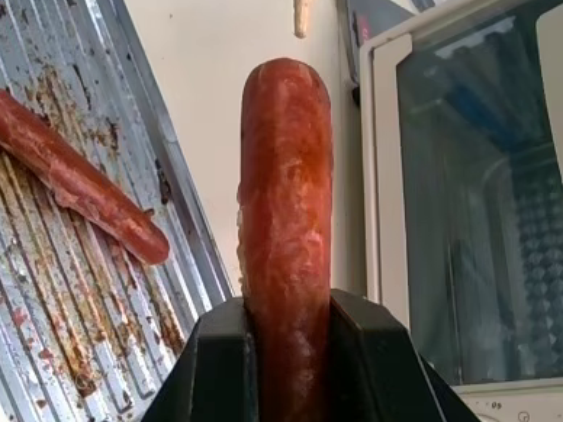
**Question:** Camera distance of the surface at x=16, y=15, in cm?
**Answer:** 22.9 cm.

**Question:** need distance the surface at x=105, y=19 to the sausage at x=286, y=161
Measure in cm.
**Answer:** Close to 20.5 cm.

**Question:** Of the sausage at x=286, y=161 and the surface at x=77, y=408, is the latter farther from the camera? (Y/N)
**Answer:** Y.

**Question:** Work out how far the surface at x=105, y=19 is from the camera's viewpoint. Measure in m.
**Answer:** Roughly 0.264 m.

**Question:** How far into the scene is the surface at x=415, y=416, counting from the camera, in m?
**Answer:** That's 0.062 m.

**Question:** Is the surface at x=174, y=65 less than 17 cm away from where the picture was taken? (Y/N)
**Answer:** N.

